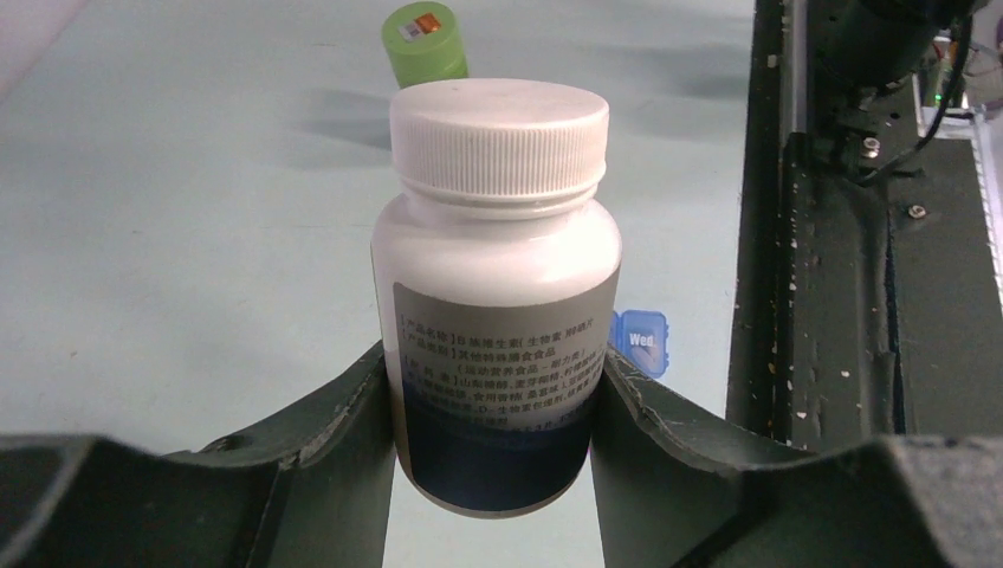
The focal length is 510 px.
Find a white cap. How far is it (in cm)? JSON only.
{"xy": [496, 139], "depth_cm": 7.5}
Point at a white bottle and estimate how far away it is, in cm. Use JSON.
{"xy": [496, 236], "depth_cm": 8.4}
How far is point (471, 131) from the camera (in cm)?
7.6
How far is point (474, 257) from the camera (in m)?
0.084
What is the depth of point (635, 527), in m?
0.095
